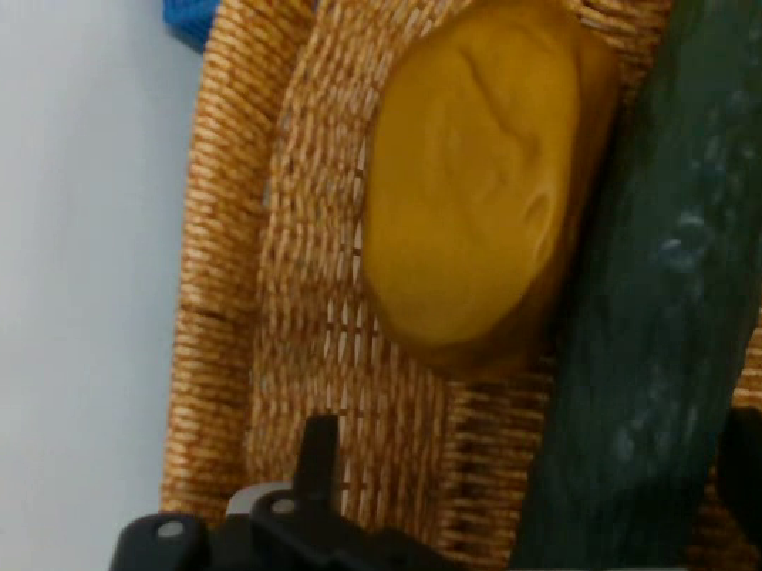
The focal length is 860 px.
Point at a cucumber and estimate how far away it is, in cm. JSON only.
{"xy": [677, 283], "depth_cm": 17.5}
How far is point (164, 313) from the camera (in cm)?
41.4
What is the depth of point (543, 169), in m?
0.182
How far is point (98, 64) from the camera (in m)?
0.397
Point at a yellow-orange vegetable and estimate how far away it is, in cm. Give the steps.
Pixel: (478, 176)
Edges: (368, 148), (582, 211)
Size in pixels = sqrt((582 - 368)^2 + (211 - 148)^2) = 223 px
Actual size: about 5.0 cm
Distance = focal length * actual size / size in pixels = 860 * 5.0 / 223 = 19.3 cm
